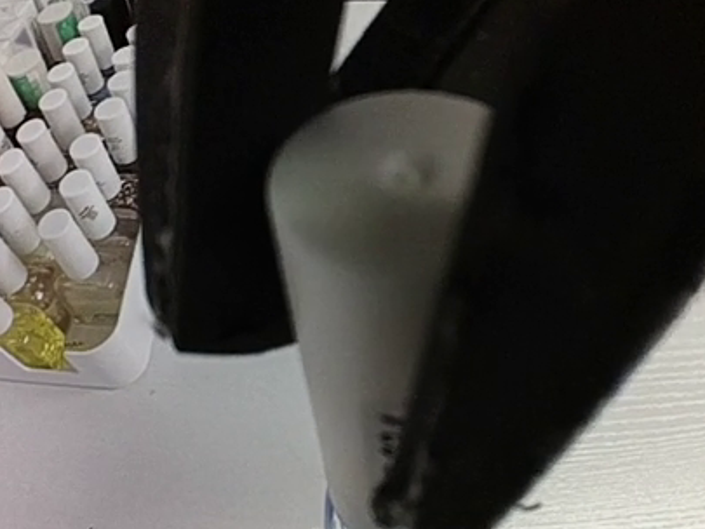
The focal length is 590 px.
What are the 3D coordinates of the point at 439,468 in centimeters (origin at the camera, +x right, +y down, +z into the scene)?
(0.7, 1.7, 4.7)

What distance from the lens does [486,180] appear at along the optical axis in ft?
0.124

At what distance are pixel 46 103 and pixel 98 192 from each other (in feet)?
0.220

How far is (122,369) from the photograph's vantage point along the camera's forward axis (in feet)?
0.796

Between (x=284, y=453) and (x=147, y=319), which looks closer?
(x=284, y=453)

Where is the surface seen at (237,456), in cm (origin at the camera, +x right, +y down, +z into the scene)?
(-4.8, 7.9, 23.5)

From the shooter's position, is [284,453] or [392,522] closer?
[392,522]

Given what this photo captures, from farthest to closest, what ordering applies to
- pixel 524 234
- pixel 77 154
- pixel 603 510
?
pixel 77 154, pixel 603 510, pixel 524 234

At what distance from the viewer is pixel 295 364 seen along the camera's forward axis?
25.7 cm

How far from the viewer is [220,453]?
0.236 meters

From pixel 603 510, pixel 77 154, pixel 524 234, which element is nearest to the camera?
pixel 524 234

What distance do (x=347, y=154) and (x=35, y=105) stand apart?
0.320m

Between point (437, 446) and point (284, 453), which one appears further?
point (284, 453)

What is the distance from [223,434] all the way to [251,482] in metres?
0.025

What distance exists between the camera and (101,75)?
303 millimetres

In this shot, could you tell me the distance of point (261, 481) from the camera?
22.9 centimetres

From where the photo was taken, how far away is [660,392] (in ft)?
0.788

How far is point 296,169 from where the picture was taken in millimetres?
40

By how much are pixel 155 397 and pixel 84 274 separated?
2.45 inches

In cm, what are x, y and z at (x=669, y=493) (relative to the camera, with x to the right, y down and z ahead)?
(13.3, 9.9, 21.4)

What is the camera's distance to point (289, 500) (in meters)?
0.224

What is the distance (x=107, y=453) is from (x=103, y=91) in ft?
0.638

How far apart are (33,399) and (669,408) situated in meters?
0.294
